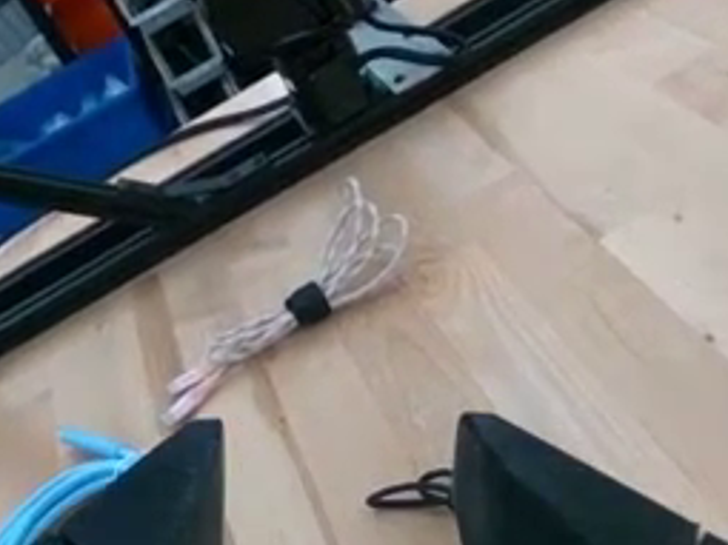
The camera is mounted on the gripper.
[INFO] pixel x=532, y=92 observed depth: 63 centimetres.
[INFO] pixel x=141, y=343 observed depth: 60 centimetres.
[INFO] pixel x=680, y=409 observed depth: 41 centimetres.
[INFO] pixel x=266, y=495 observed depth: 46 centimetres.
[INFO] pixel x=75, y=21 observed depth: 258 centimetres.
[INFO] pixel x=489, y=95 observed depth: 65 centimetres.
